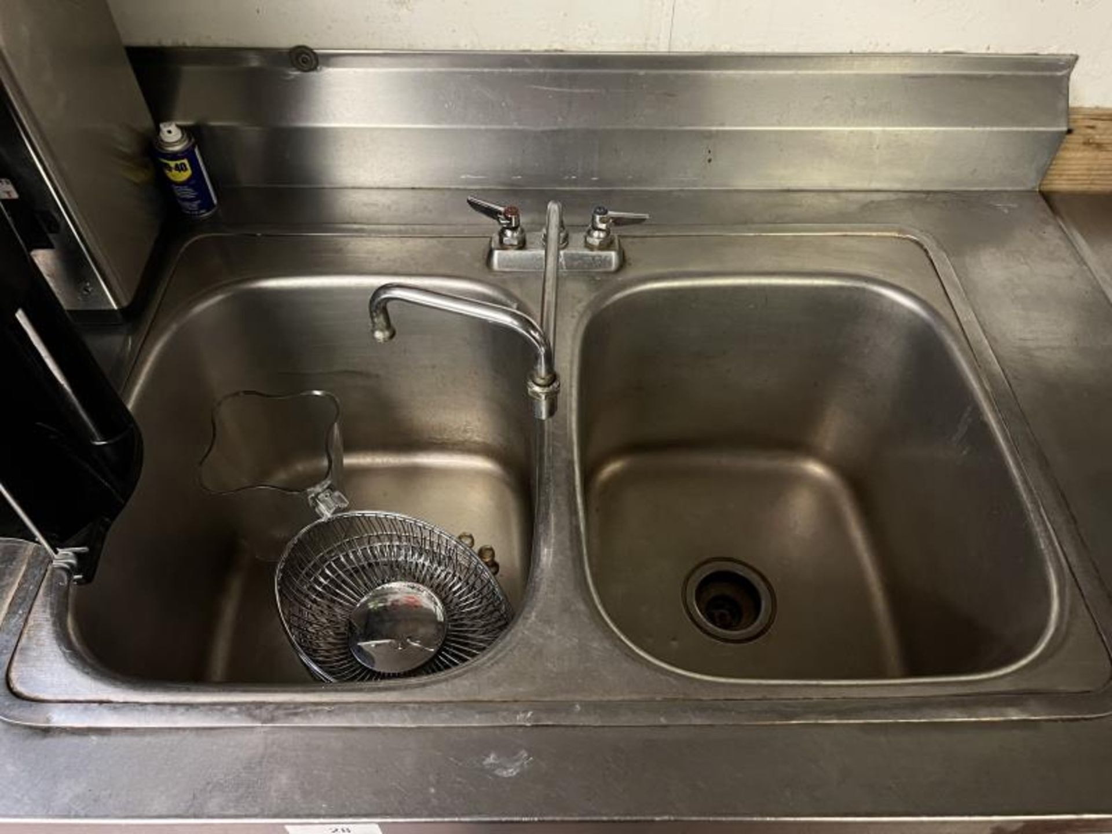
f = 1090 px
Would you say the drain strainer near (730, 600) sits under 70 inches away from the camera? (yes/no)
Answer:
Yes
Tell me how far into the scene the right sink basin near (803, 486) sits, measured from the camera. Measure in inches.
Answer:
The distance between the camera and the right sink basin near (803, 486) comes out to 41.2 inches.
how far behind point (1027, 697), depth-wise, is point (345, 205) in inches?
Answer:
The difference in camera distance, point (345, 205) minus point (1027, 697), is 10.9 inches.
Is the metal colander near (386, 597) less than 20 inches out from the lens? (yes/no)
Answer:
No
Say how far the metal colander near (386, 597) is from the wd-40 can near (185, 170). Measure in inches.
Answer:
The 3D distance between the metal colander near (386, 597) and the wd-40 can near (185, 170) comes to 16.0 inches.
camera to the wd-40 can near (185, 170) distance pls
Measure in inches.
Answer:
The wd-40 can near (185, 170) lies at roughly 36.9 inches from the camera.
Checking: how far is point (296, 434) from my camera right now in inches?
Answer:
Relative to the camera, point (296, 434) sits at a depth of 39.2 inches.
